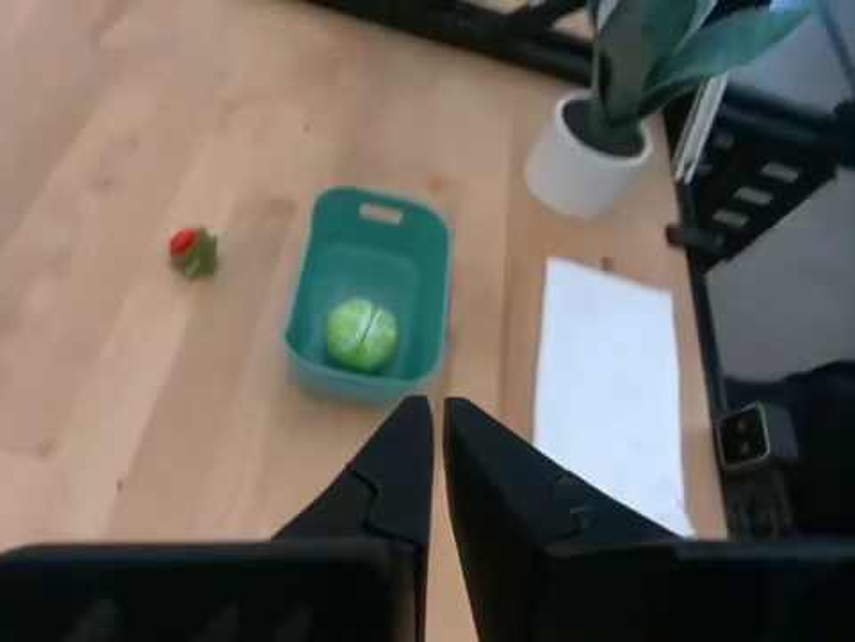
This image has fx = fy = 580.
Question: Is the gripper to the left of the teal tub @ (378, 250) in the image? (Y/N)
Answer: N

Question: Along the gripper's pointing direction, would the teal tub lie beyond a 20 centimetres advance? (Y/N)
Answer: Y

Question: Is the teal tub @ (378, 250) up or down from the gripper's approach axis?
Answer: down

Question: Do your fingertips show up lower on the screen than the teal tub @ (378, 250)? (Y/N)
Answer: Y

